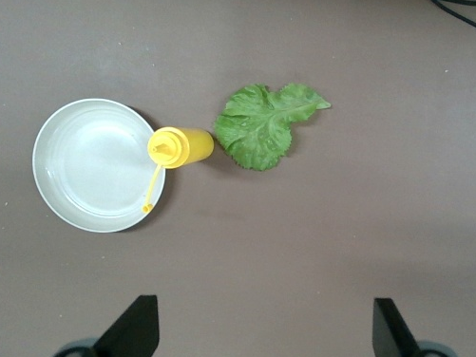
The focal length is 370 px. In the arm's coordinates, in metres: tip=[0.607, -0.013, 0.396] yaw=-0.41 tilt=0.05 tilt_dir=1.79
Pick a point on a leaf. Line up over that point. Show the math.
Leaf: pixel (257, 116)
Going straight down, the gripper lands at: (291, 191)
Error right in the picture: about -0.046 m
Error up in the picture: about 0.113 m
Picture right, in the arm's axes = (cos(yaw), sin(yaw)) = (cos(-0.41), sin(-0.41)) = (0.917, -0.399)
Picture up, in the arm's axes = (-sin(yaw), cos(yaw)) = (0.399, 0.917)
Move = error right * picture right + error up * picture up = -0.046 * (0.917, -0.399) + 0.113 * (0.399, 0.917) = (0.003, 0.122) m
Target = tip + move = (0.607, -0.013) + (0.003, 0.122) = (0.610, 0.109) m
Distance to move = sqrt(0.003^2 + 0.122^2) = 0.122 m
Lined up before moving (within 0.02 m)? 0.122 >= 0.02, so no
